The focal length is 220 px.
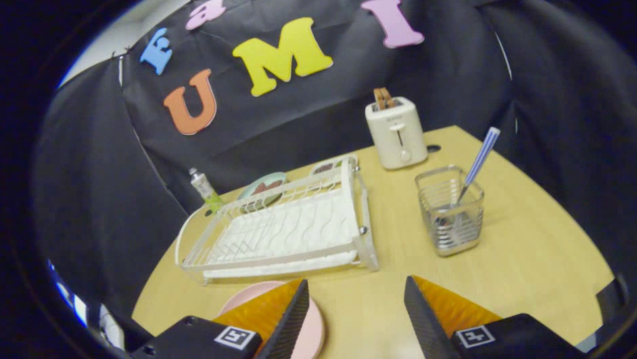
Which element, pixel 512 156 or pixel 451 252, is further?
pixel 512 156

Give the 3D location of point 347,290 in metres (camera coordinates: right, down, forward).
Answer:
(0.035, 0.176, 0.263)

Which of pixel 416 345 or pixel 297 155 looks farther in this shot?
pixel 297 155

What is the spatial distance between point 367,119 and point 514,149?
2.513 feet

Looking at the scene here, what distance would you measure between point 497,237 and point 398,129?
0.337m

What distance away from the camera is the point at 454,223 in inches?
8.50

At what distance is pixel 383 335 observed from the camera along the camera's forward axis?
17.5 centimetres

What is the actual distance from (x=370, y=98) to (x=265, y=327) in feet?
2.665

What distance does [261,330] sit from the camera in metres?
0.075

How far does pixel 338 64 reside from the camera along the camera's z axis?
0.695 meters

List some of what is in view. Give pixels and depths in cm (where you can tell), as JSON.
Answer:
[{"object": "small bottle", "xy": [203, 187], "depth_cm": 68.2}, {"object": "dish", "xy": [263, 185]}, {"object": "wooden table", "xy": [528, 265], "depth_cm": 15.0}]

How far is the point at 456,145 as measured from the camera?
54.1 cm

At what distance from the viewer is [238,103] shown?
0.813 metres

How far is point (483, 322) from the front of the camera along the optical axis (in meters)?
0.055

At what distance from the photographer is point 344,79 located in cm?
72.0

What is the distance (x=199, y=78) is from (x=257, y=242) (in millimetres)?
854

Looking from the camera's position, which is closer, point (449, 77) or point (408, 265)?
point (408, 265)

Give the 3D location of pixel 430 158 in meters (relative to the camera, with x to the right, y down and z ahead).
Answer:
(0.293, -0.070, 0.523)
